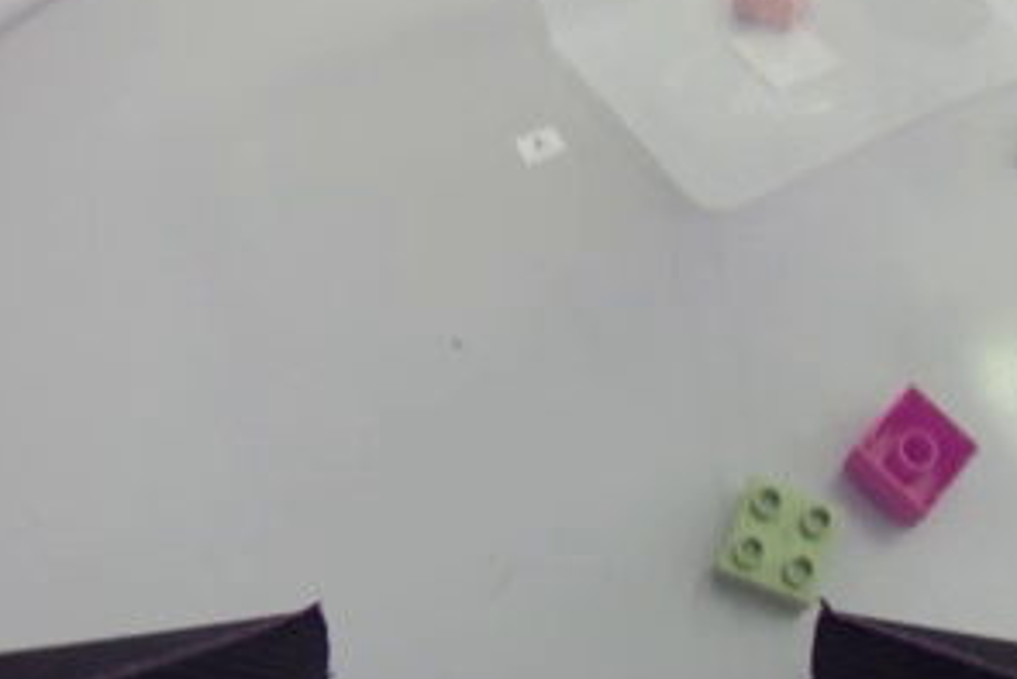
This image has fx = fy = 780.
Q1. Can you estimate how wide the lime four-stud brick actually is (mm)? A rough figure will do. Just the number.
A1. 30

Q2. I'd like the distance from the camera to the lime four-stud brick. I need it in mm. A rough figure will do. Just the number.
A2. 225

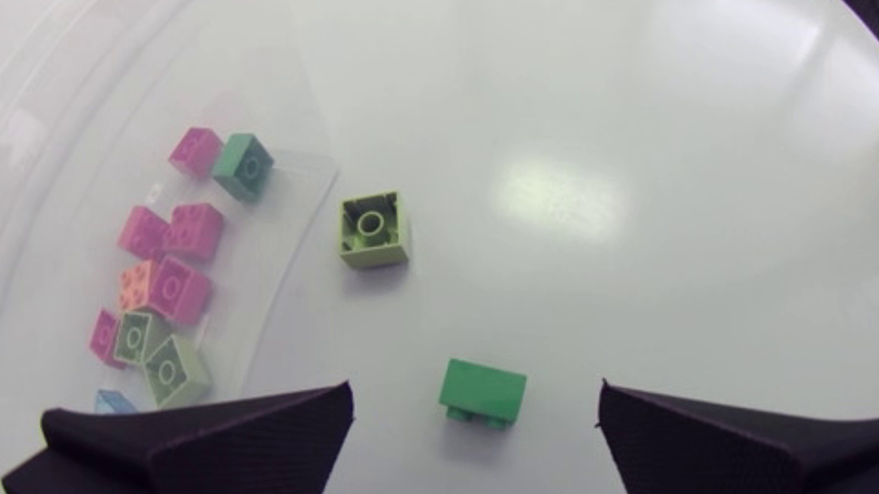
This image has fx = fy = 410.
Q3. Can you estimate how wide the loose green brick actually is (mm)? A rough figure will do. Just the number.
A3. 22

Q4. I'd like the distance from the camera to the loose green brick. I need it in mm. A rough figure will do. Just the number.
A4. 158

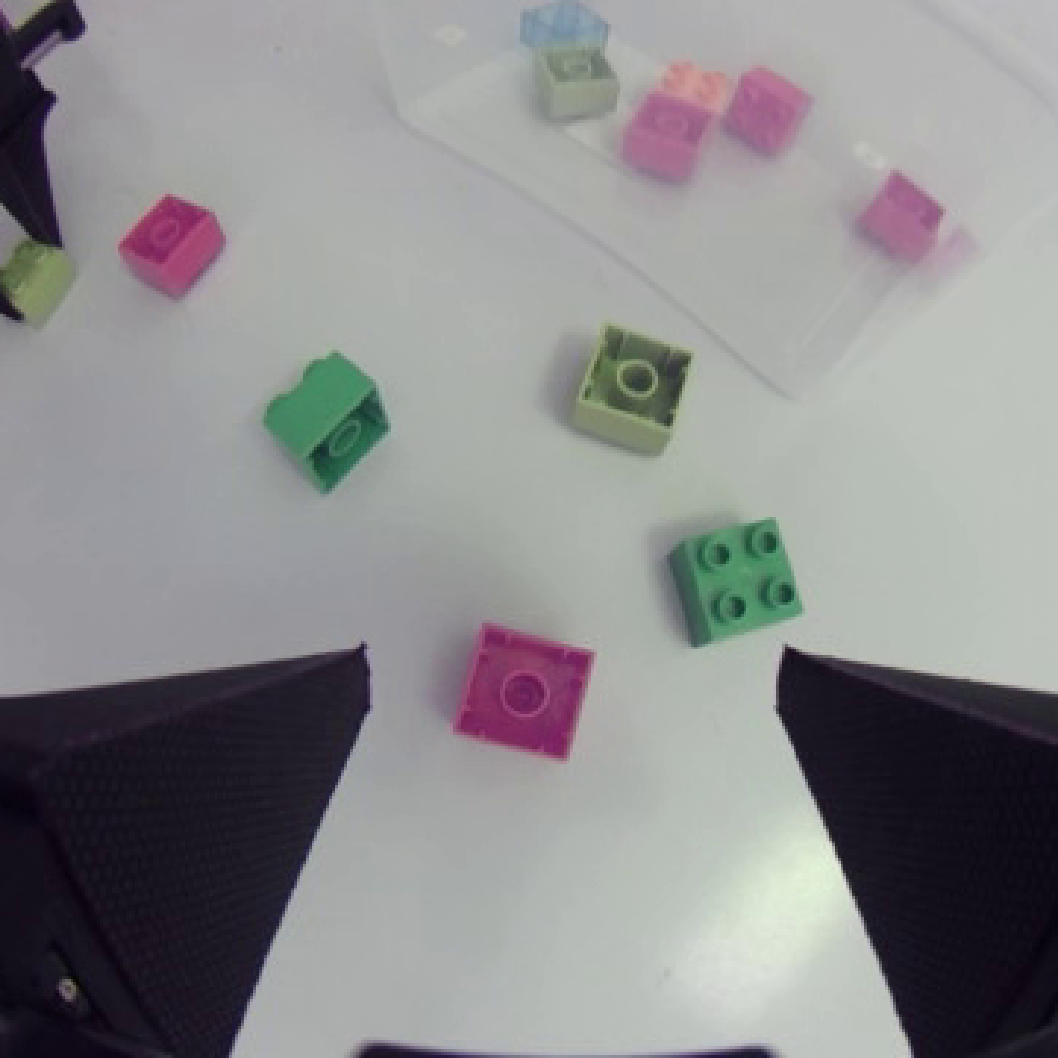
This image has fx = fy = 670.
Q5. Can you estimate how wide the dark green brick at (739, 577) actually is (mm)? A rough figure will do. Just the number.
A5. 34

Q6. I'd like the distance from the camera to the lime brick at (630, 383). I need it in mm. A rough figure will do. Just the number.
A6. 215

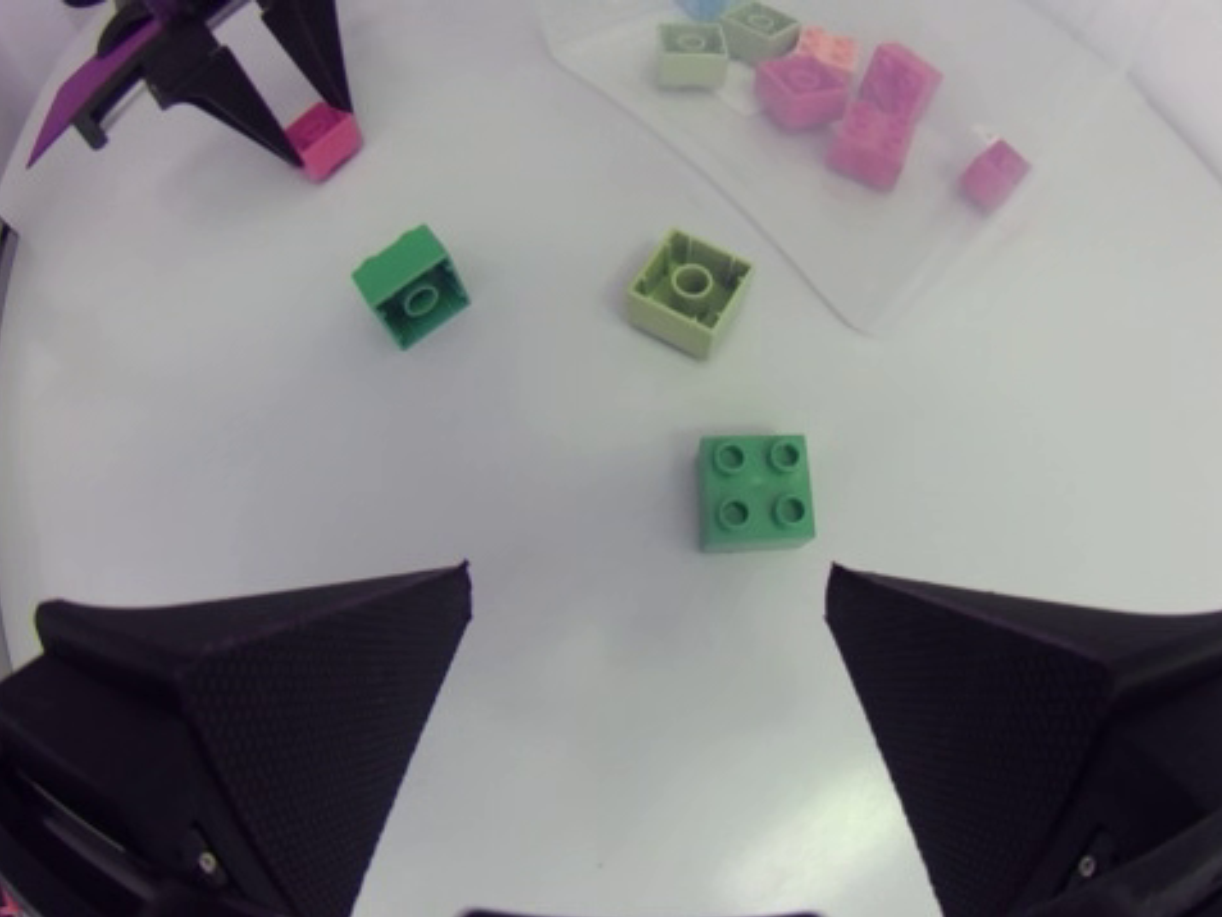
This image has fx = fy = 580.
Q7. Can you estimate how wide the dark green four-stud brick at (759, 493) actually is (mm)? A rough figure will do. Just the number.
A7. 33

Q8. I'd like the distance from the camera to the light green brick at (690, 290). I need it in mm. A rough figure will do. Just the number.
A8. 194

